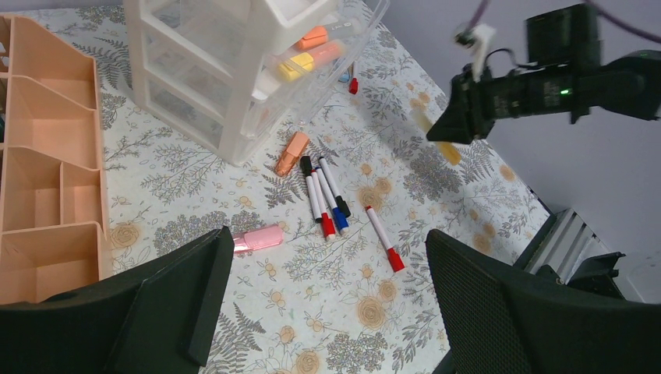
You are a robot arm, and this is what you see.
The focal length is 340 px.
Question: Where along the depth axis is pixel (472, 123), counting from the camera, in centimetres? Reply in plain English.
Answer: From the viewpoint of this photo, pixel (472, 123) is 48.3 centimetres away.

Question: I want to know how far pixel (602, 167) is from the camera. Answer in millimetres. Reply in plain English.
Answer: The camera is separated from pixel (602, 167) by 676 millimetres.

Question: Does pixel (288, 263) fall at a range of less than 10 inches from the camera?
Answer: no

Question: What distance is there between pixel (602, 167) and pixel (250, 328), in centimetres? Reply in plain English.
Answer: The 3D distance between pixel (602, 167) and pixel (250, 328) comes to 73.7 centimetres.

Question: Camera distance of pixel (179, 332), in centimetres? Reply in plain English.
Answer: Measured from the camera, pixel (179, 332) is 9.8 centimetres away.

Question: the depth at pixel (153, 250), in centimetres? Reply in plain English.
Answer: Relative to the camera, pixel (153, 250) sits at a depth of 37.1 centimetres.

